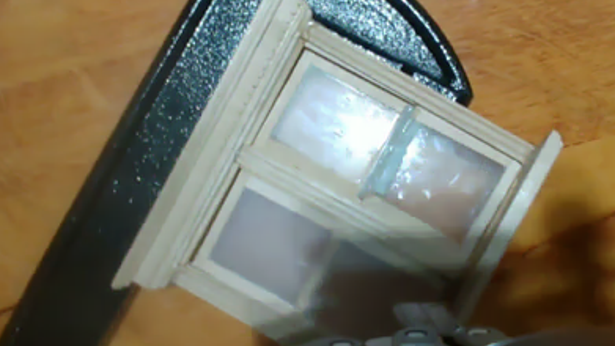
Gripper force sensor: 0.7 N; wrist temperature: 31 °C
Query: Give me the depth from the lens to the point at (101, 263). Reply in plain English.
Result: The depth of the point at (101, 263) is 13.3 in.
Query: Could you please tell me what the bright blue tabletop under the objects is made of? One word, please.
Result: Wood
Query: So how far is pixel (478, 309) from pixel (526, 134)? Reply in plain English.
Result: In the real scene, pixel (478, 309) and pixel (526, 134) are separated by 3.5 in, point to point.
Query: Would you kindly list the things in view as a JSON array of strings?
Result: ["cream miniature window frame", "dark speckled object with a curved end", "wooden surface", "gripper parts at the bottom edge"]
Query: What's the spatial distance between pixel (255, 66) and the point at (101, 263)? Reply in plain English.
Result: The distance from pixel (255, 66) to the point at (101, 263) is 4.7 in.
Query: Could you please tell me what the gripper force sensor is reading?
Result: The gripper force sensor is reading 0.7 N.
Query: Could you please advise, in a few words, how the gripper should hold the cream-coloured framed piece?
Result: Gently, by its solid outer frame.
